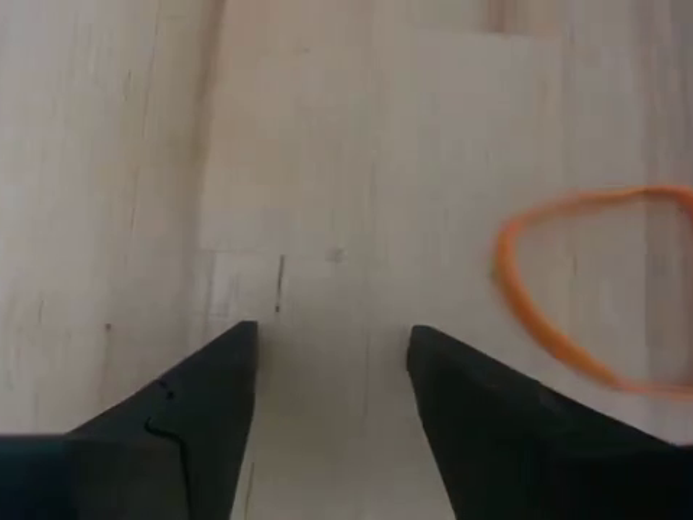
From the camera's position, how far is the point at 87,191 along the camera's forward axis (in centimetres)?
10.2

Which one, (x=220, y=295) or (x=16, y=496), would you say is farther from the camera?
(x=220, y=295)

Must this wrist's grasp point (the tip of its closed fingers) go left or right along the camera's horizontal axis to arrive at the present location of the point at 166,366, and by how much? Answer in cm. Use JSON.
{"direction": "left", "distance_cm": 3.9}

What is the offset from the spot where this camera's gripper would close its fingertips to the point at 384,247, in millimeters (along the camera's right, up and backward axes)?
(10, 22, -1)

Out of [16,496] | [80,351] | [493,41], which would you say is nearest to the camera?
[16,496]

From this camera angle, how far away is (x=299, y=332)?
10.5 centimetres

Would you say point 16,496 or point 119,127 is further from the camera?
point 119,127

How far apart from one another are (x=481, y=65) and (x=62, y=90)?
0.102 metres

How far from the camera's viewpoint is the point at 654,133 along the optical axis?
4.93 inches

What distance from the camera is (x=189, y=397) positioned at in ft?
0.216

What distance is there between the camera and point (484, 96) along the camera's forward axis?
0.393 ft

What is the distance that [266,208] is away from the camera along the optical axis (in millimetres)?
108

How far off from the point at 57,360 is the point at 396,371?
75 millimetres

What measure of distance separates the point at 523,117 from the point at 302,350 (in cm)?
7.9

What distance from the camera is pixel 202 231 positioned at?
4.12 inches

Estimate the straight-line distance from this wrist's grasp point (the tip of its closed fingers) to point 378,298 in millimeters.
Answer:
13

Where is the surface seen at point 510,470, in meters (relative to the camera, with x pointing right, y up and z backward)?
(0.023, -0.030, -0.069)

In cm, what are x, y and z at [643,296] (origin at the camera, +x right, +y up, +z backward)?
(7.0, -0.9, -11.8)

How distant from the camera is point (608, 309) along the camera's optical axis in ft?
0.383

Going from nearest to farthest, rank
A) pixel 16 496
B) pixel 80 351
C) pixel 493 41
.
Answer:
1. pixel 16 496
2. pixel 80 351
3. pixel 493 41

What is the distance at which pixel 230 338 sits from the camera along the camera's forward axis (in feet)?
0.301

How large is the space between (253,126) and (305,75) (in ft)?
0.060

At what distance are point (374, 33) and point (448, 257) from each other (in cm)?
5.8

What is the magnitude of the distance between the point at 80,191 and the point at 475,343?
0.320 feet

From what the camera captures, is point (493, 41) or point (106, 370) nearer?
point (106, 370)

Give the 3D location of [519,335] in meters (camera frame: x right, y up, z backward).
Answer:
(0.040, -0.018, -0.113)

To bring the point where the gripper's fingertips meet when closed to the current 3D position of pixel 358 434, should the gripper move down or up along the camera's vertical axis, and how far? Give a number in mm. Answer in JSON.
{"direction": "down", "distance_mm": 19}
